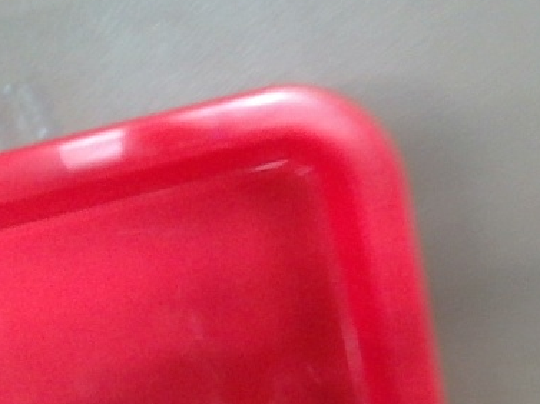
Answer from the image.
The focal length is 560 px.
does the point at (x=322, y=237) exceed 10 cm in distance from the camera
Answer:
yes
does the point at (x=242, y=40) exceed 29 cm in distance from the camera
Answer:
no
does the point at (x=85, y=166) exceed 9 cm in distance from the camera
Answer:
yes
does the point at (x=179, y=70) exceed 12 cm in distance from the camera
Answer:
yes
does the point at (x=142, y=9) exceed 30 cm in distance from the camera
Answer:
no
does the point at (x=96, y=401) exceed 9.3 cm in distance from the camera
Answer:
yes
